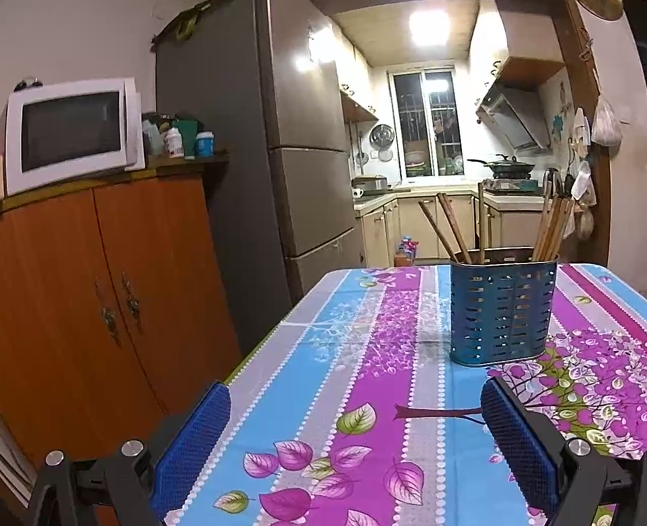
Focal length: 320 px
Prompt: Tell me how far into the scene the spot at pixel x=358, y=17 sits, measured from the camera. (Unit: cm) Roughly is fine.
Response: 199 cm.

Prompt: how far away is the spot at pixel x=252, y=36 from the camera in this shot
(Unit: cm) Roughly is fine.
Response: 86 cm.

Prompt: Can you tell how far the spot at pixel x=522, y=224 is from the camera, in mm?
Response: 1530 mm.

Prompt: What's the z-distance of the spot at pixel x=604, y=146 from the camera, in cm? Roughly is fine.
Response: 100 cm.

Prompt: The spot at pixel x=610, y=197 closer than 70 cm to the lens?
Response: No.

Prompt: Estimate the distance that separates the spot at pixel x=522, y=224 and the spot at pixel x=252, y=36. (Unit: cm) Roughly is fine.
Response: 160 cm.

